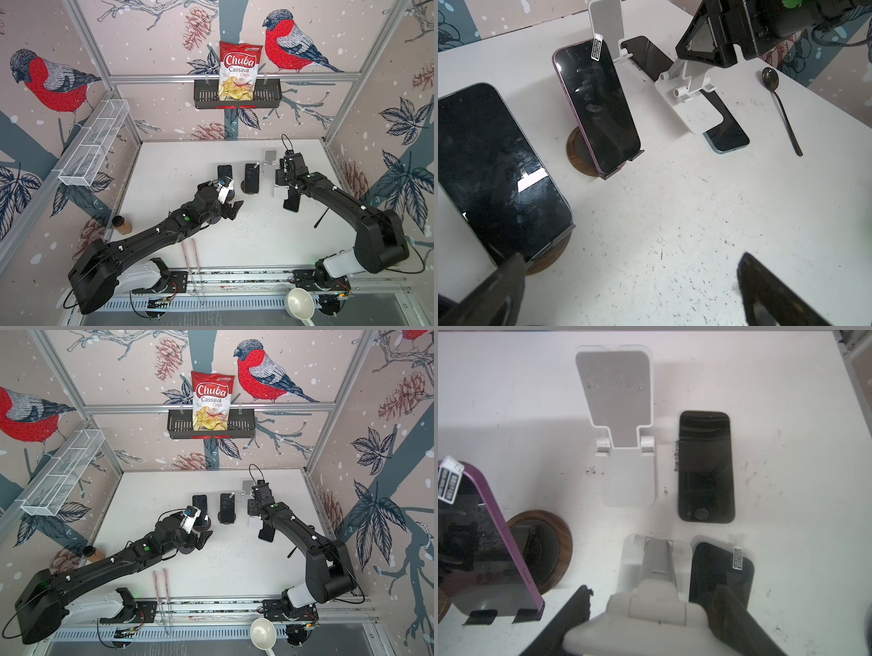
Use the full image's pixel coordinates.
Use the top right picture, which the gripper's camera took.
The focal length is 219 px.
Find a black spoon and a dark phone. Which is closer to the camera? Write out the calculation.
Black spoon: pixel (781, 109), depth ≈ 43.9 cm
Dark phone: pixel (481, 163), depth ≈ 18.4 cm
Compare the depths: 18.4 < 43.9
Closer to the camera: dark phone
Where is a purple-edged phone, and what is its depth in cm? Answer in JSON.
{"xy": [596, 106], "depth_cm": 26.1}
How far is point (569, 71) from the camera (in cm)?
24.2
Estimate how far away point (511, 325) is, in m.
0.084
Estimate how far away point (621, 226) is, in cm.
27.2
